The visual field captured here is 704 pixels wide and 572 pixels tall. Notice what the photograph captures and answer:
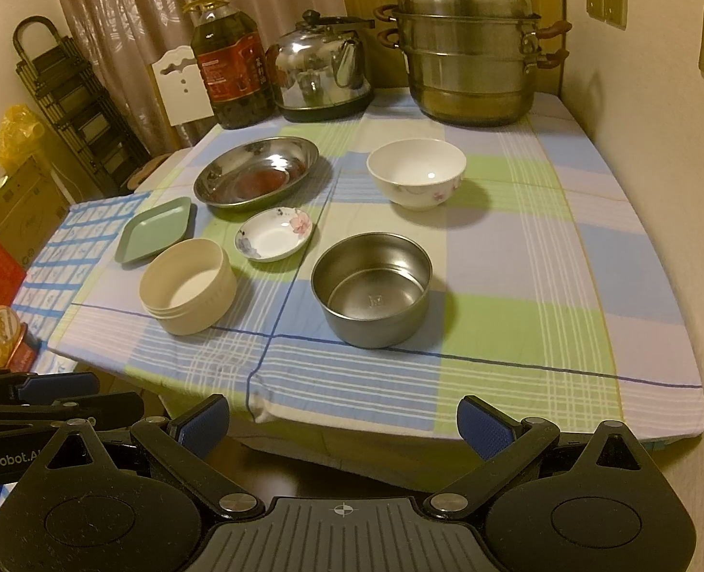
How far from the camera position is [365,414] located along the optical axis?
290mm

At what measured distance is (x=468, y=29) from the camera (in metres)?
0.455

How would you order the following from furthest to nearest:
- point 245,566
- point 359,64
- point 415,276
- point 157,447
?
point 359,64 > point 415,276 > point 157,447 > point 245,566

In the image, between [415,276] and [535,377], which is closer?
[535,377]

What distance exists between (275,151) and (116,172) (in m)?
2.070

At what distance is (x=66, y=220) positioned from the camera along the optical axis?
133.2cm

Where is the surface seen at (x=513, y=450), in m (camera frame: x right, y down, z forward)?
(0.038, 0.038, 0.072)

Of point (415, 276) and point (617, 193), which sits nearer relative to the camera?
point (415, 276)

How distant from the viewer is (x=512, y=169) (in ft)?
1.627

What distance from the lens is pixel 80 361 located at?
0.386m

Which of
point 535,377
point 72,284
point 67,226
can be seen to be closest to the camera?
point 535,377

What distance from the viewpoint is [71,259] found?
1081 mm

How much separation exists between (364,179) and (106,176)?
217.9 centimetres

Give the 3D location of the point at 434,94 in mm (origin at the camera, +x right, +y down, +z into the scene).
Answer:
(151, -353, 582)

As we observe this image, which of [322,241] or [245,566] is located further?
[322,241]

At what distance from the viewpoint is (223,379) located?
332 mm

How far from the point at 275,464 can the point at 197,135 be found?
1.934m

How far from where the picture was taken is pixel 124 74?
1.627 metres

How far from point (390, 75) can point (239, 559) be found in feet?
3.043

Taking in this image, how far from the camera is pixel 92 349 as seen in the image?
38.8 cm

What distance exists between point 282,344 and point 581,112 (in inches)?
29.24

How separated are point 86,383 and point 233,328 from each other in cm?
20.5

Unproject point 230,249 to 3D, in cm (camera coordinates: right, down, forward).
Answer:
(-16.5, -5.2, 47.0)
